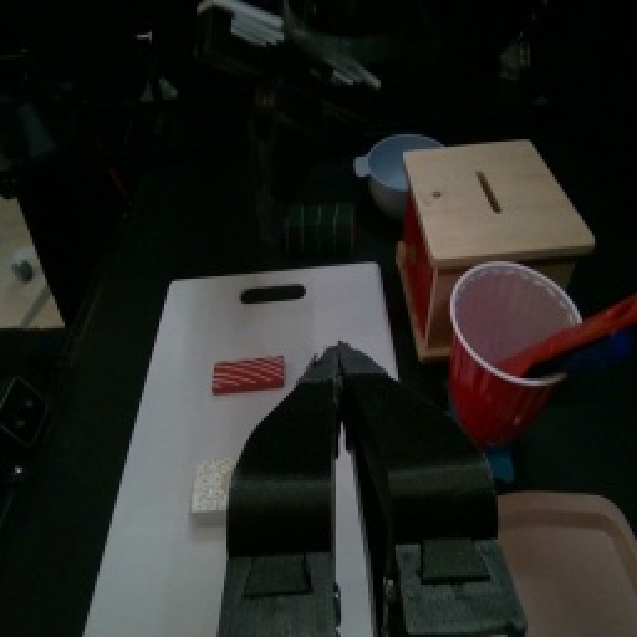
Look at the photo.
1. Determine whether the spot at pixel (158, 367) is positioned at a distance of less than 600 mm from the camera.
Yes.
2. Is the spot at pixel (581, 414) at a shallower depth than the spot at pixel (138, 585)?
No.
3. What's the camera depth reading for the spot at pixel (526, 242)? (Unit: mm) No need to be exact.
Approximately 367 mm.
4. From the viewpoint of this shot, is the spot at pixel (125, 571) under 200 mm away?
No.
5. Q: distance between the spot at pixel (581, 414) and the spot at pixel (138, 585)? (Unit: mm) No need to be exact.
Approximately 443 mm.
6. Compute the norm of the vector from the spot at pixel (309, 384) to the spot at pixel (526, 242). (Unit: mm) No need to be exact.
Approximately 333 mm.
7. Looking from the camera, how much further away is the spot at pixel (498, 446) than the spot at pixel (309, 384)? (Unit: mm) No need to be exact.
Approximately 262 mm.
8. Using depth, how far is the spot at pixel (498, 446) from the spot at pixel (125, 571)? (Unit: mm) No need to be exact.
Approximately 350 mm.
